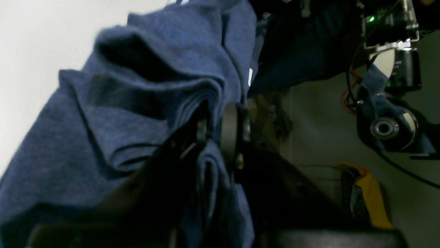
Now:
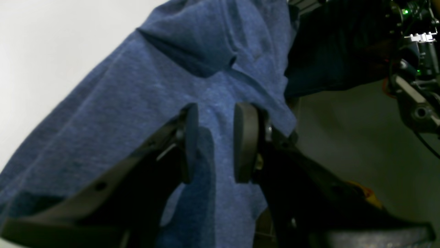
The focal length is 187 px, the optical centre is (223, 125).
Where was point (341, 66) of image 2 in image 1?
[321, 55]
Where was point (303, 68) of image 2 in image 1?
[285, 61]
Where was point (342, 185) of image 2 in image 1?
on the gripper
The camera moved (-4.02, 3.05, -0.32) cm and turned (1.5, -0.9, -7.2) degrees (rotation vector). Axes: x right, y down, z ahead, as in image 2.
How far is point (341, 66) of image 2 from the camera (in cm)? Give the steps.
Same point in image 1: (321, 55)
Lens distortion: small
With the camera's turn undone = (321, 55) rotated by (-1.5, 0.9, 7.2) degrees = (332, 73)
Parallax in x = 332 − 341 = -9 px, too small to triangulate
Depth by eye ≈ 76.9 cm
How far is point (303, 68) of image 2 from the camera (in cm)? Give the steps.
Same point in image 1: (285, 61)
Lens distortion: small
With the camera's turn undone = (285, 61) rotated by (-1.5, 0.9, 7.2) degrees = (295, 74)
Parallax in x = 295 − 303 = -8 px, too small to triangulate
Depth by eye ≈ 89.4 cm
